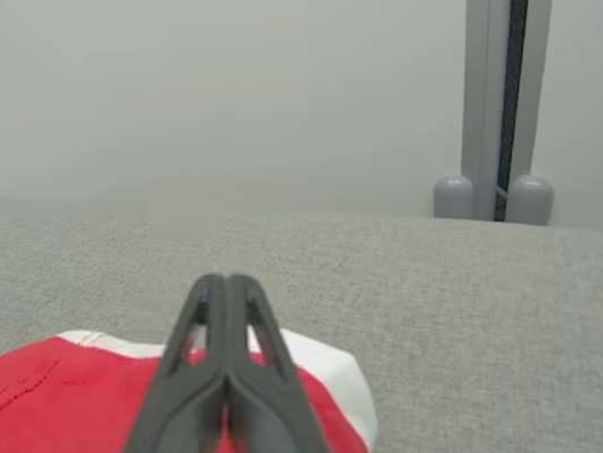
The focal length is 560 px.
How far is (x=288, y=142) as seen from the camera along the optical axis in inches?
25.65

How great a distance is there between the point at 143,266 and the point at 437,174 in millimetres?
388

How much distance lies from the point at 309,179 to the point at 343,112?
0.10m

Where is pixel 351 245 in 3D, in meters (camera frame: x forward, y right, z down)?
(0.319, 0.027, 0.011)

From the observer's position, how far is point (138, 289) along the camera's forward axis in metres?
0.30

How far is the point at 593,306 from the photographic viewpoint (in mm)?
253

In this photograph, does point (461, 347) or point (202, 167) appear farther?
point (202, 167)

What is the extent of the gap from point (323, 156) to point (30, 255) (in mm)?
374

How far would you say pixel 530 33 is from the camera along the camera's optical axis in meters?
0.53

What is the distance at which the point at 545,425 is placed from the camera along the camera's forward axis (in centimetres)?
19.9

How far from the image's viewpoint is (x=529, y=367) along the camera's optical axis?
0.22m

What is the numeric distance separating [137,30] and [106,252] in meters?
0.39

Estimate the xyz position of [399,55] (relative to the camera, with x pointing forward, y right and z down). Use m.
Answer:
(0.563, 0.092, -0.164)

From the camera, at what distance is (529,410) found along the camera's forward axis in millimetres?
204

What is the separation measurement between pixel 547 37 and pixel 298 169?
278 mm

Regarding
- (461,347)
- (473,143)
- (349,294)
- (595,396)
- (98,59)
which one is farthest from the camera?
(98,59)

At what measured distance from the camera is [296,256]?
313 mm

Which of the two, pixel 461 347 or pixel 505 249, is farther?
pixel 505 249

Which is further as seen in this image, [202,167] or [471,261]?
[202,167]

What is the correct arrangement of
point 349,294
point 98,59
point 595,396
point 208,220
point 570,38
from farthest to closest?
point 98,59 > point 570,38 > point 208,220 > point 349,294 > point 595,396

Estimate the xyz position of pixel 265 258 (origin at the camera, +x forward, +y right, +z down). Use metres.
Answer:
(0.313, -0.021, 0.017)

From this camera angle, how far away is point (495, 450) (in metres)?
0.19

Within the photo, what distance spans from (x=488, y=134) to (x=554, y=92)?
2.63 inches
